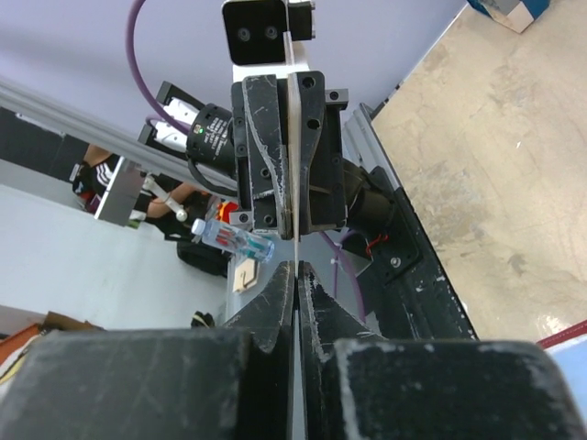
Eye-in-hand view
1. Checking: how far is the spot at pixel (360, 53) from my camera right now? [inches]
Approximately 24.9 inches.
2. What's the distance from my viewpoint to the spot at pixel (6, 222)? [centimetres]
That's 244.4 centimetres.
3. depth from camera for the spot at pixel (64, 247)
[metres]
It's 2.556 metres away.
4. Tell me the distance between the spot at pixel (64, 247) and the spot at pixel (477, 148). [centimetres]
The distance is about 286.3 centimetres.
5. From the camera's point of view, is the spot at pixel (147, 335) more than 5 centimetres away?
No
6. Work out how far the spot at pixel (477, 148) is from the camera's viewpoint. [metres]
The spot at pixel (477, 148) sits about 0.433 metres away.
